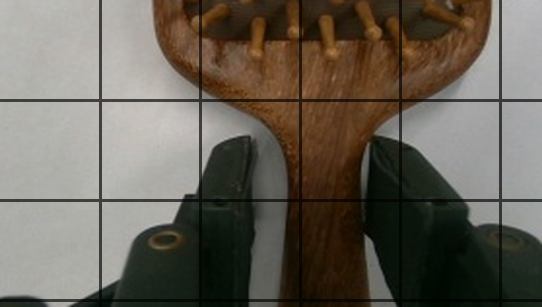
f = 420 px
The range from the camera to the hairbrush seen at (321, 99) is 85 mm.
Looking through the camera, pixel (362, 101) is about 85 mm away.
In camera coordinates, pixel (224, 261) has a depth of 71 mm.
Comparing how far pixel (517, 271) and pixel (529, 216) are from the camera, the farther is pixel (529, 216).
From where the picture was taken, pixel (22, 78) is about 112 mm away.
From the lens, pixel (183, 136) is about 111 mm away.
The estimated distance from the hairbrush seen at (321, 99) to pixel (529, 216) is 69 mm.
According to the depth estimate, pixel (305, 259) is 83 mm from the camera.
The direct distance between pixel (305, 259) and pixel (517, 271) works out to 37 mm.
